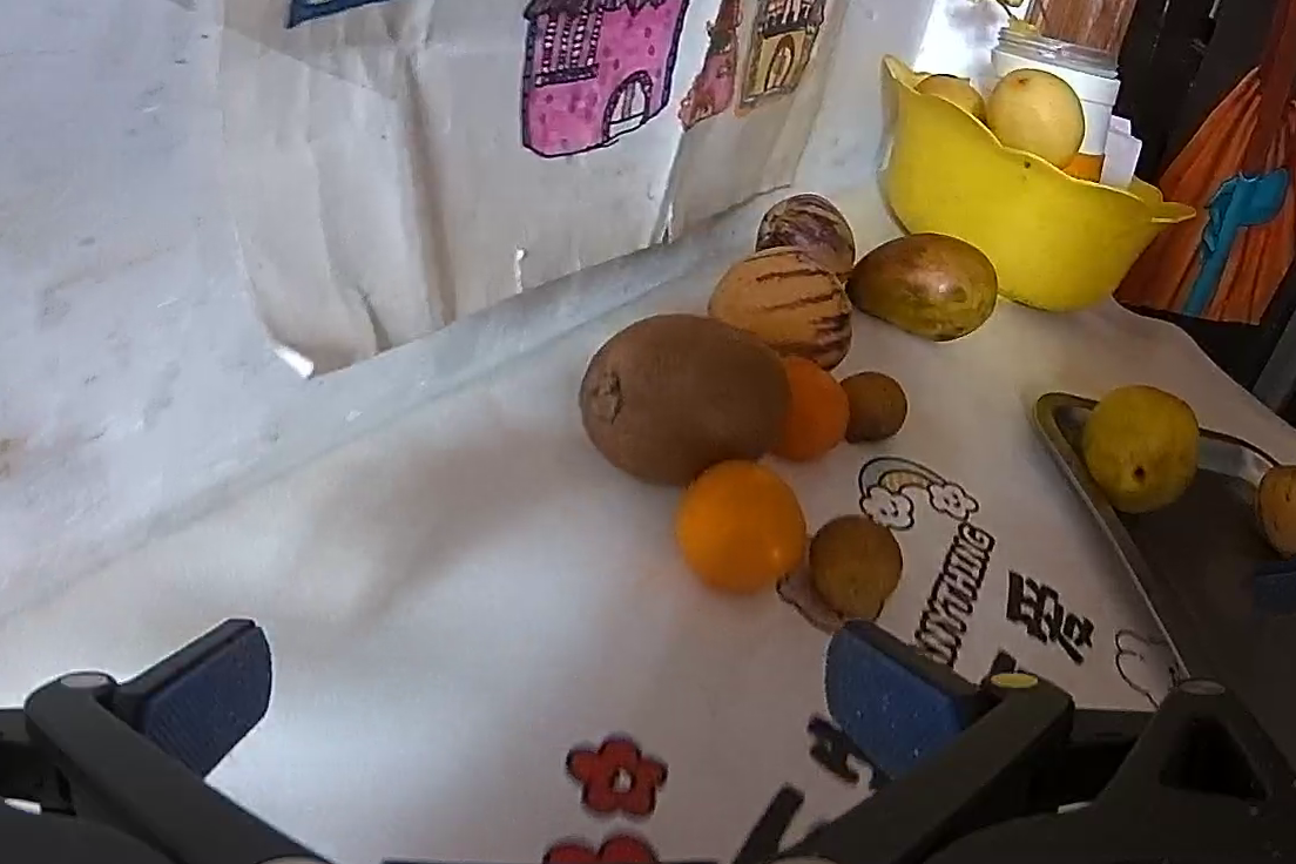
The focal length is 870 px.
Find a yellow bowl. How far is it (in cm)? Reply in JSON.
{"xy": [1058, 236], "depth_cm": 42.0}
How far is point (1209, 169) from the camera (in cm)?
78.2
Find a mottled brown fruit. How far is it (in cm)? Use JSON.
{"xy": [680, 395], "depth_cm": 23.0}
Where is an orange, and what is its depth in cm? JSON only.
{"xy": [738, 517], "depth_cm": 22.0}
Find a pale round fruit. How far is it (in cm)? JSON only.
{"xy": [1032, 109], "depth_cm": 38.2}
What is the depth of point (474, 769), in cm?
17.0
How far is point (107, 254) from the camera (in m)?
0.154
